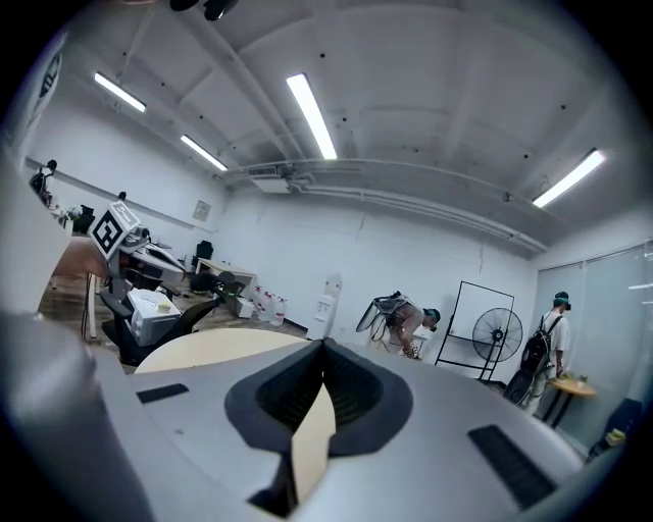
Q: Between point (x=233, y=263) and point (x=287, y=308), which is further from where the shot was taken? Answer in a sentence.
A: Of point (x=287, y=308) and point (x=233, y=263), the more distant from the viewpoint is point (x=233, y=263).
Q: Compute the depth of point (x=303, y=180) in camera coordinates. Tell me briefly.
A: The image puts point (x=303, y=180) at a depth of 9.1 feet.
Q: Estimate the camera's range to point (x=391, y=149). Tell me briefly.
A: From the lens, point (x=391, y=149) is about 7.5 feet away.
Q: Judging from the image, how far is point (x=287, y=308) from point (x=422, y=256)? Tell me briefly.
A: Point (x=287, y=308) and point (x=422, y=256) are 9.2 feet apart.
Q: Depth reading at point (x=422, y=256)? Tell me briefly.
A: The camera is separated from point (x=422, y=256) by 8.1 feet.
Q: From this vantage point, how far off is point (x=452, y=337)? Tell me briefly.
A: Measured from the camera, point (x=452, y=337) is 6.7 feet away.
